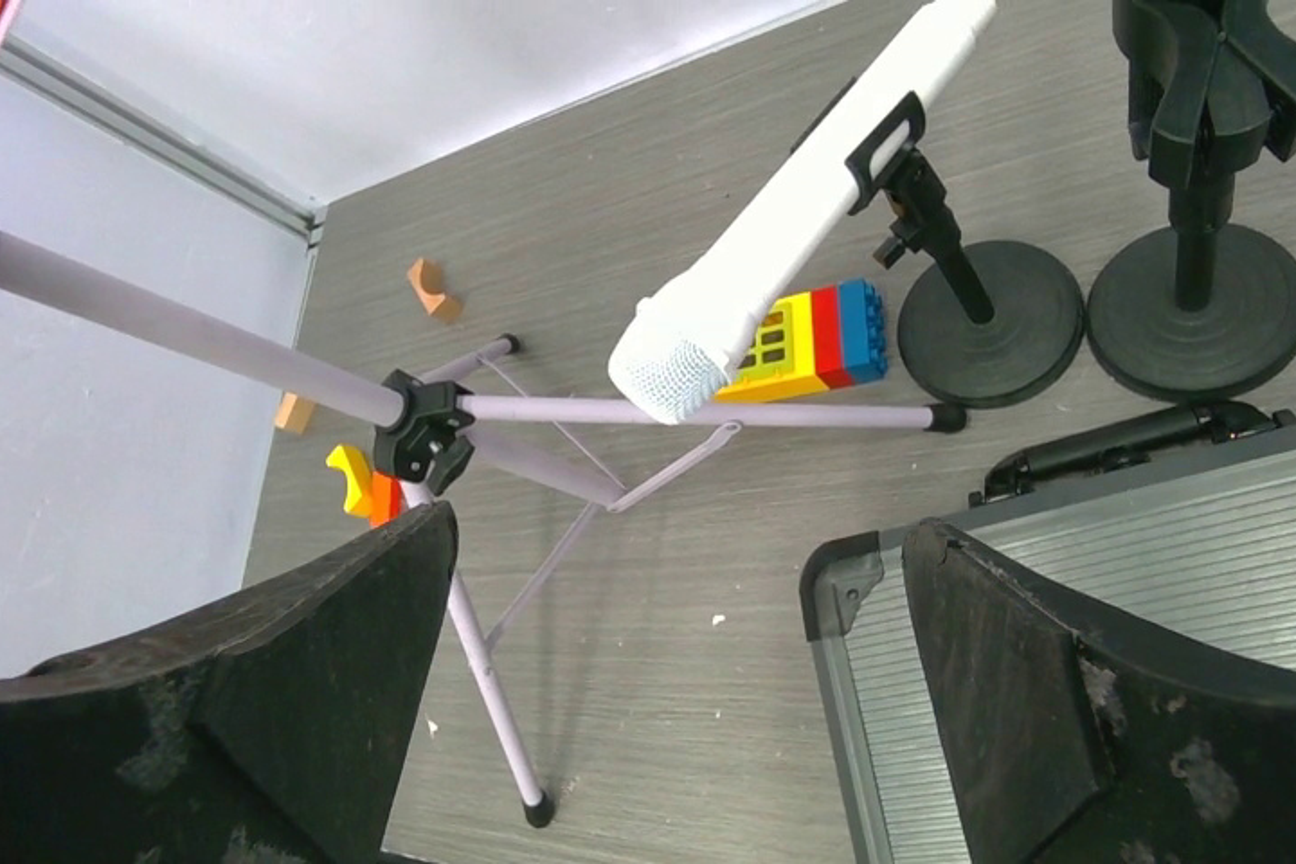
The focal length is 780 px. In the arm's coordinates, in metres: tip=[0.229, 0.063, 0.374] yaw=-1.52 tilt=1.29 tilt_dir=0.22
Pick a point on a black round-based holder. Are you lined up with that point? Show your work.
Black round-based holder: at (1203, 288)
Spot straight below the gripper: (1008, 659)
Error right in the image ~ 0.131 m
Error up in the image ~ 0.180 m
Image right, in the arm's axes = (cos(yaw), sin(yaw)) = (cos(-1.52), sin(-1.52)) = (0.051, -0.999)
Image up, in the arm's axes = (-sin(yaw), cos(yaw)) = (0.999, 0.051)
Move = error right * image right + error up * image up = 0.131 * (0.051, -0.999) + 0.180 * (0.999, 0.051) = (0.187, -0.122) m
Goal = tip + move = (0.229, 0.063) + (0.187, -0.122) = (0.416, -0.059) m
Length of the move = sqrt(0.187**2 + (-0.122)**2) = 0.223 m
Lined up (within 0.02 m)? 0.223 >= 0.02, so no
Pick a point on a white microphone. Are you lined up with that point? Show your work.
White microphone: at (683, 342)
Spot straight below the gripper: (1008, 659)
Error right in the image ~ -0.062 m
Error up in the image ~ 0.102 m
Image right, in the arm's axes = (cos(yaw), sin(yaw)) = (cos(-1.52), sin(-1.52)) = (0.051, -0.999)
Image up, in the arm's axes = (-sin(yaw), cos(yaw)) = (0.999, 0.051)
Move = error right * image right + error up * image up = -0.062 * (0.051, -0.999) + 0.102 * (0.999, 0.051) = (0.099, 0.067) m
Goal = tip + move = (0.229, 0.063) + (0.099, 0.067) = (0.328, 0.130) m
Length of the move = sqrt(0.099**2 + 0.067**2) = 0.120 m
Lined up (within 0.02 m)? 0.120 >= 0.02, so no
